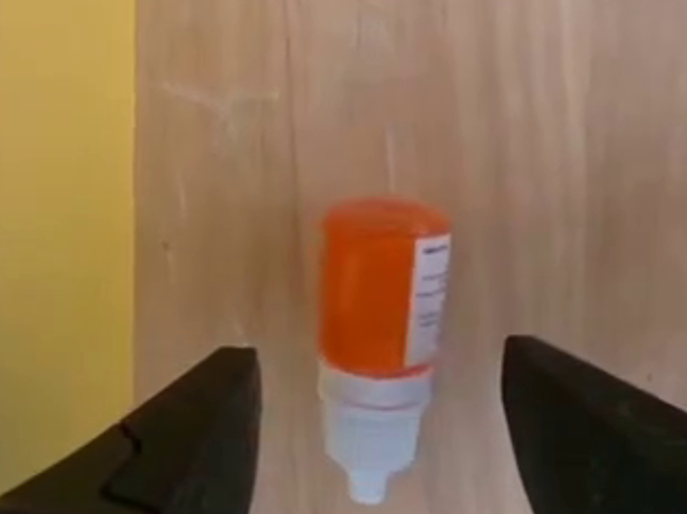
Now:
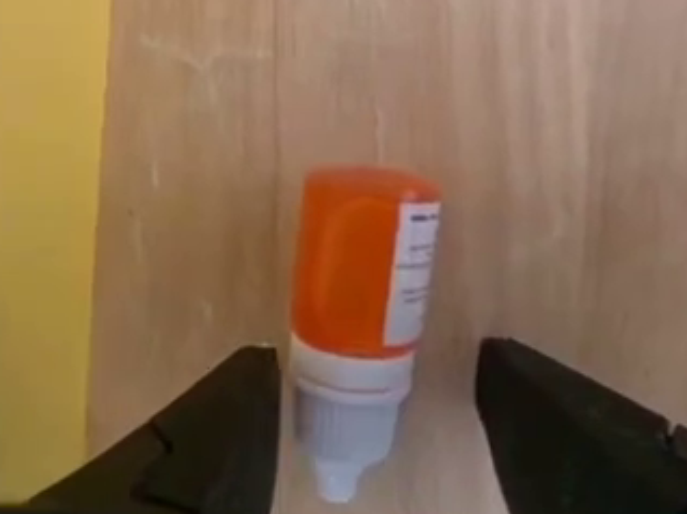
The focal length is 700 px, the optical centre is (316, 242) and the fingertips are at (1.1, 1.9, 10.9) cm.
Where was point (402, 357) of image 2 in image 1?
[422, 374]
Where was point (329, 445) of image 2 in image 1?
[359, 455]
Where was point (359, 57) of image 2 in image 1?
[367, 92]
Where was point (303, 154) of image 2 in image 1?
[319, 183]
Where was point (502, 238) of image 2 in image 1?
[507, 247]
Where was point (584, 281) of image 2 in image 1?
[588, 286]
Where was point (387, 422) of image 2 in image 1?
[411, 432]
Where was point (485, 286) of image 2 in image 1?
[494, 291]
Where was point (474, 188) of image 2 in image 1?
[480, 204]
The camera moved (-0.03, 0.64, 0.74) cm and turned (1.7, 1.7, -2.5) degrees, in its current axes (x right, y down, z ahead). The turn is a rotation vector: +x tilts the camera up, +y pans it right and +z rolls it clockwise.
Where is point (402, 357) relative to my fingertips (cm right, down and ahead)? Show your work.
Same point in image 1: (422, 374)
Lens distortion: small
Without the rotation = (422, 374) rotated by (-1.7, -1.7, 2.5) degrees = (395, 399)
Disparity in y = 399 - 357 = 42 px
Pixels from centre = 399 - 242 = 157 px
Depth = (focal length × move down - pixels from centre × move ahead) / disparity = (700 × 0.64 - 157 × 0.74) / 42 = (448 - 116.18) / 42 = 331.82 / 42 = 7.9 cm
Right of the camera = (x - centre x) × depth / focal length = (402 - 316) × 7.9 / 700 = 1.0 cm
Down from the camera = (y - centre y) × depth / focal length = (357 - 242) × 7.9 / 700 = 1.3 cm
Offset = (right, down, depth) - fingertips = (1.0, 1.3, 7.9) - (1.1, 1.9, 10.9) = (-0.1, -0.6, -3.0) cm
Between the fingers? maybe
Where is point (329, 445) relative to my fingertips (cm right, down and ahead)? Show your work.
Same point in image 1: (359, 455)
Lens distortion: small
Without the rotation = (359, 455) rotated by (-1.7, -1.7, 2.5) degrees = (329, 479)
Disparity in y = 479 - 445 = 34 px
Pixels from centre = 479 - 242 = 237 px
Depth = (focal length × move down - pixels from centre × move ahead) / disparity = (700 × 0.64 - 237 × 0.74) / 34 = (448 - 175.38) / 34 = 272.62 / 34 = 8.0 cm
Right of the camera = (x - centre x) × depth / focal length = (329 - 316) × 8.0 / 700 = 0.1 cm
Down from the camera = (y - centre y) × depth / focal length = (445 - 242) × 8.0 / 700 = 2.3 cm
Offset = (right, down, depth) - fingertips = (0.1, 2.3, 8.0) - (1.1, 1.9, 10.9) = (-1.0, 0.4, -2.9) cm
Between the fingers? maybe
